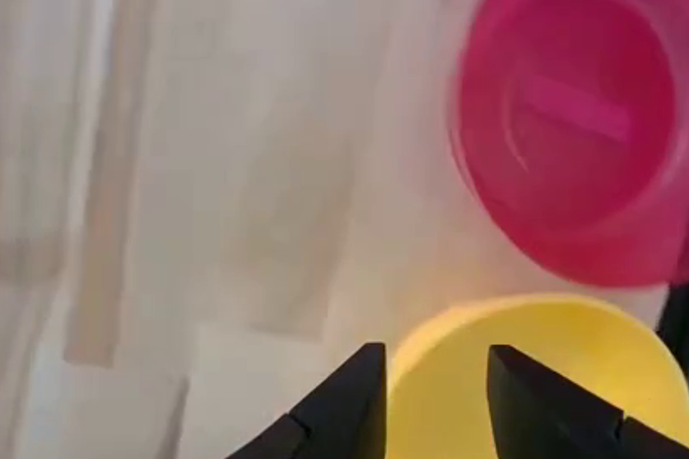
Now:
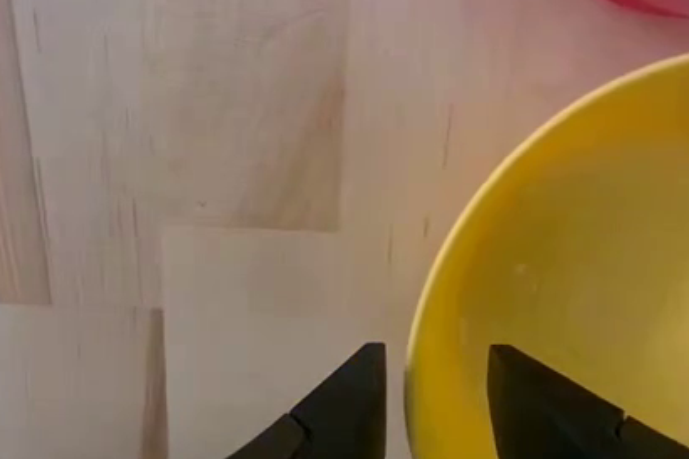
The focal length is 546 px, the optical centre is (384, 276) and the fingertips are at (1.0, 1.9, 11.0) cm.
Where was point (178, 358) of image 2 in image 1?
[194, 413]
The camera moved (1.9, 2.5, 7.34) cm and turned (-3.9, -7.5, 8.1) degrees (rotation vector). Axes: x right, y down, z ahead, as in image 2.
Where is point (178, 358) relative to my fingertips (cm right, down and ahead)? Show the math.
Same point in image 1: (194, 413)
Lens distortion: small
With the camera's turn undone = (194, 413) rotated by (3.9, 7.5, -8.1) degrees = (290, 389)
Shift in x = 290 - 178 = 112 px
Pixels from centre = 290 - 384 = -94 px
Depth = (focal length * move right - pixels from centre * move ahead) / shift = (546 * 1.9 - (-94) * 7.34) / 112 = (1037.4 - (-689.96)) / 112 = 1727.36 / 112 = 15.4 cm
Right of the camera = (x - centre x) * depth / focal length = (178 - 384) * 15.4 / 546 = -5.8 cm
Down from the camera = (y - centre y) * depth / focal length = (358 - 276) * 15.4 / 546 = 2.3 cm
Offset = (right, down, depth) - fingertips = (-5.8, 2.3, 15.4) - (1.0, 1.9, 11.0) = (-6.8, 0.4, 4.4) cm
Between the fingers? no
